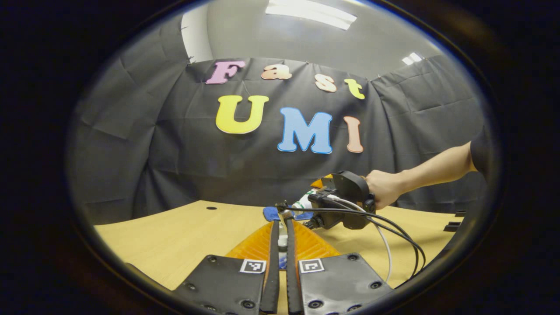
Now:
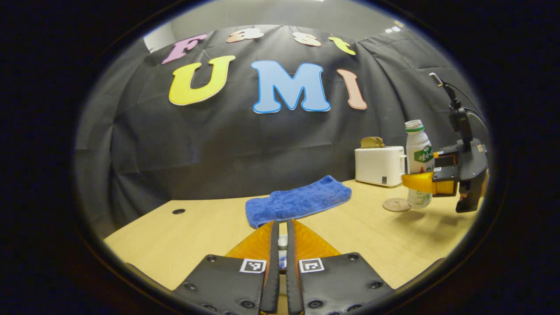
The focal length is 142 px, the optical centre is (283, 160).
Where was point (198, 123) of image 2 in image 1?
[236, 149]
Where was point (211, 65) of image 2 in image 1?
[250, 103]
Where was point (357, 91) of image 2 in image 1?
[357, 137]
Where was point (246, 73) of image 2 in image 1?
[276, 116]
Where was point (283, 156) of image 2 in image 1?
[292, 182]
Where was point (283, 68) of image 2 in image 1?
[302, 116]
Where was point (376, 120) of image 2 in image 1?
[369, 161]
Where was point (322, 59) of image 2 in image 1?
[333, 106]
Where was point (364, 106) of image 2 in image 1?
[360, 149]
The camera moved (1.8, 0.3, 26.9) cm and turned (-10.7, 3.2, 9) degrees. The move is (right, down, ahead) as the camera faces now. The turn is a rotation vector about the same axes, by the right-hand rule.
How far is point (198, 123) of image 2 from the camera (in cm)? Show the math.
Match in image 1: (236, 149)
Lens distortion: too large to triangulate
Depth by eye: about 50.2 cm
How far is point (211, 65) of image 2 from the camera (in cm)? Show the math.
Match in image 1: (250, 103)
Lens distortion: too large to triangulate
Depth by eye: about 48.3 cm
